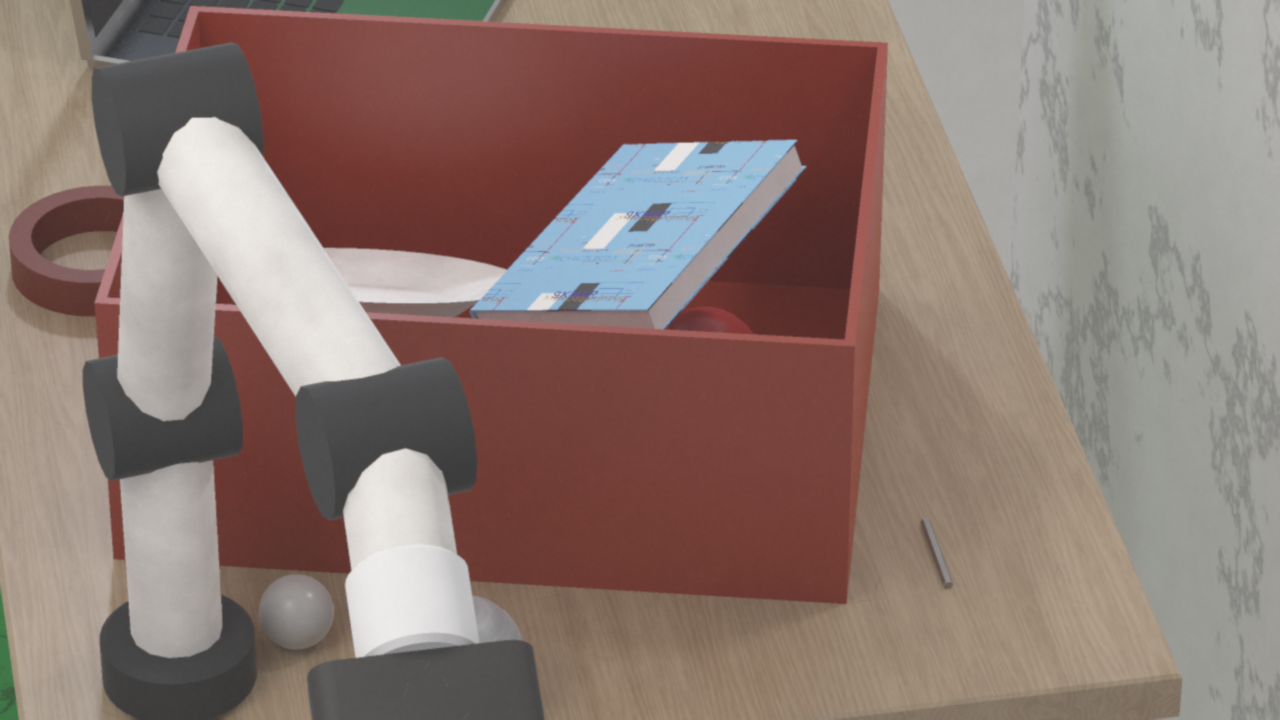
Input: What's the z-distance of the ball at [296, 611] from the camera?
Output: ~2.7m
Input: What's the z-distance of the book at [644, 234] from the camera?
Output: ~2.8m
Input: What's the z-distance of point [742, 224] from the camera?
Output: ~2.8m
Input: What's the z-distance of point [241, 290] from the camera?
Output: ~2.4m
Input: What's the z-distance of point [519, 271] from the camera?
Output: ~2.8m
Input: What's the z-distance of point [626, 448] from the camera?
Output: ~2.7m
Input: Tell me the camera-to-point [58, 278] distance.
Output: ~3.0m
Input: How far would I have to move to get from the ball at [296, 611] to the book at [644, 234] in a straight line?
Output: ~0.3m
